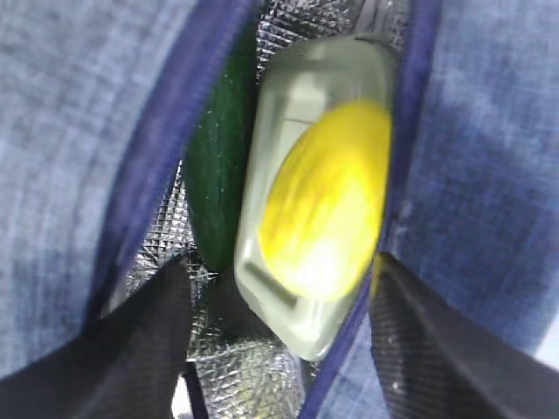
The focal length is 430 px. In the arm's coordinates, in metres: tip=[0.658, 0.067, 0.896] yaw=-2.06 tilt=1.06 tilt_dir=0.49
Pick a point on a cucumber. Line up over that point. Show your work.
Cucumber: pixel (214, 163)
Going straight down, the gripper lands at: (277, 283)
Error right in the picture ≈ -0.083 m
Error up in the picture ≈ 0.047 m
Picture right, in the arm's axes = (cos(yaw), sin(yaw)) = (cos(-2.06), sin(-2.06)) = (-0.470, -0.883)
Picture up, in the arm's axes = (-sin(yaw), cos(yaw)) = (0.883, -0.470)
Move = error right × picture right + error up × picture up = -0.083 × (-0.470, -0.883) + 0.047 × (0.883, -0.470) = (0.081, 0.051) m
Target = tip + move = (0.658, 0.067) + (0.081, 0.051) = (0.739, 0.118) m
Distance to move = √(0.081² + 0.051²) = 0.096 m
Lined up before moving (within 0.02 m)? 0.096 ≥ 0.02, so no
